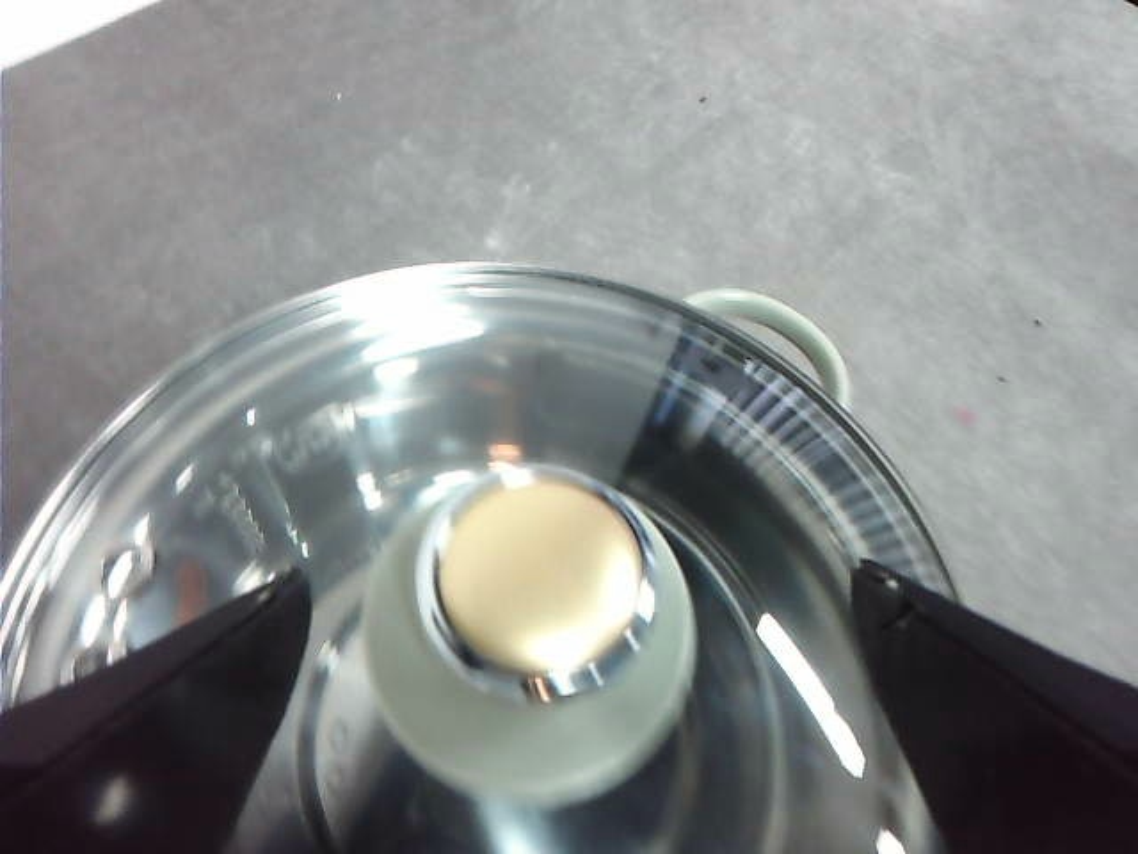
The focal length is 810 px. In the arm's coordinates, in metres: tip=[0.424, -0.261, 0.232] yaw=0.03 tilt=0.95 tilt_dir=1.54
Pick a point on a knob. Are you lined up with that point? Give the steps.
Knob: pixel (534, 644)
Where the gripper would land if lowered straight down: (572, 633)
Gap right in the image ≈ -0.007 m
Gap up in the image ≈ -0.002 m
Image right, in the arm's axes = (cos(yaw), sin(yaw)) = (cos(0.03), sin(0.03)) = (1.000, 0.030)
Image up, in the arm's axes = (-sin(yaw), cos(yaw)) = (-0.030, 1.000)
Move = gap right × image right + gap up × image up = -0.007 × (1.000, 0.030) + (-0.002) × (-0.030, 1.000) = (-0.007, -0.002) m
Target = tip + move = (0.424, -0.261) + (-0.007, -0.002) = (0.417, -0.263) m
Distance to move = √((-0.007)² + (-0.002)²) = 0.007 m
Lined up (within 0.02 m)? 0.007 < 0.02, so yes
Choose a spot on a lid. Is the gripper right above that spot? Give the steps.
Lid: pixel (534, 445)
Where the gripper would land if lowered straight down: (572, 633)
Gap right in the image ≈ -0.007 m
Gap up in the image ≈ 0.101 m
Image right, in the arm's axes = (cos(yaw), sin(yaw)) = (cos(0.03), sin(0.03)) = (1.000, 0.030)
Image up, in the arm's axes = (-sin(yaw), cos(yaw)) = (-0.030, 1.000)
Move = gap right × image right + gap up × image up = -0.007 × (1.000, 0.030) + 0.101 × (-0.030, 1.000) = (-0.010, 0.101) m
Target = tip + move = (0.424, -0.261) + (-0.010, 0.101) = (0.414, -0.160) m
Distance to move = √((-0.010)² + 0.101²) = 0.101 m
Lined up (within 0.02 m)? 0.101 ≥ 0.02, so no
